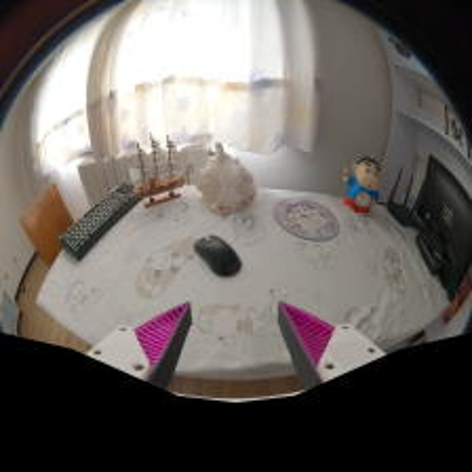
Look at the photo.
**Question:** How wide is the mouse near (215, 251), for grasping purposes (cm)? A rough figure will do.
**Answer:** Roughly 7 centimeters.

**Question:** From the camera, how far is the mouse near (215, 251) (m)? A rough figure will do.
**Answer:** 0.40 meters, roughly.

